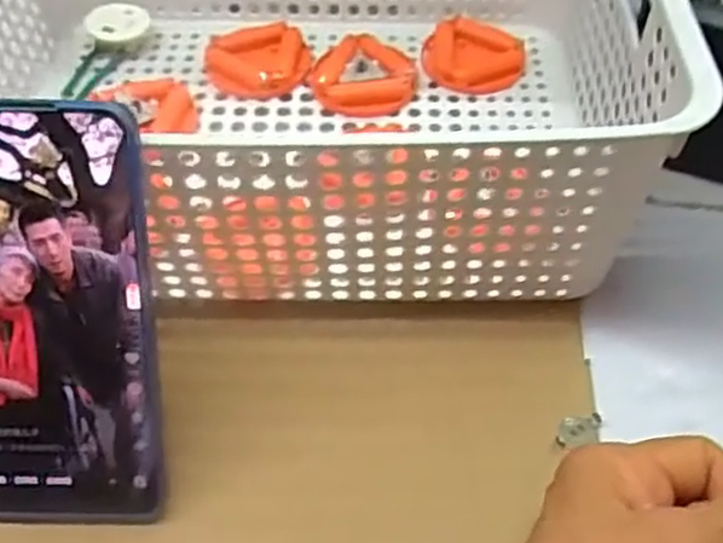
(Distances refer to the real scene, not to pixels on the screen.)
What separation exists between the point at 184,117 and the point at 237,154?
10.7 cm

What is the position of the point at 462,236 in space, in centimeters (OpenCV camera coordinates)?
(4.4, -1.5, 35.7)

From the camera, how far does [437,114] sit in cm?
48.9

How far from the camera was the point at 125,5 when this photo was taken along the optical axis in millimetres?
530

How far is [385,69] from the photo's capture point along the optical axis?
0.493 meters

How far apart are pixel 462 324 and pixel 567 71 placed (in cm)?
19.6

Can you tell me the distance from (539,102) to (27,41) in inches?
12.00

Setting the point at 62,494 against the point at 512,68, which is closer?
the point at 62,494

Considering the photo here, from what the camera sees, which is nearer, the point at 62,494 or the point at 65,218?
the point at 65,218

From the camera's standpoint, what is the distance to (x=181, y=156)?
393 millimetres

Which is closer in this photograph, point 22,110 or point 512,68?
point 22,110

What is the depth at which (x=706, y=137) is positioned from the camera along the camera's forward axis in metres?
0.449

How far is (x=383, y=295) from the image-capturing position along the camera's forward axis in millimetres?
395

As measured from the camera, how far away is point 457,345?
394 millimetres

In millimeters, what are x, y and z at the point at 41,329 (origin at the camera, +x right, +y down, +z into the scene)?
(-118, 21, 311)

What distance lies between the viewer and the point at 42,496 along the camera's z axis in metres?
0.337

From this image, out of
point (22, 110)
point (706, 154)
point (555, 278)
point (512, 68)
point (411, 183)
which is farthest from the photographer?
point (512, 68)

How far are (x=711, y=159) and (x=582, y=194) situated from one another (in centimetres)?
16.4

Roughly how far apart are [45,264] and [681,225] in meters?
0.326

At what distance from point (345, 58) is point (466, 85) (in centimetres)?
7.6

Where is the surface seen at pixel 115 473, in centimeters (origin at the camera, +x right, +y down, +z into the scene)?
(-9.7, 8.0, 33.1)

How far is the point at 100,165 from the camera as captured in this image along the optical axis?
290 millimetres

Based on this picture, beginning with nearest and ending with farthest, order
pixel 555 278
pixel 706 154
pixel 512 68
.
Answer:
pixel 555 278 < pixel 706 154 < pixel 512 68
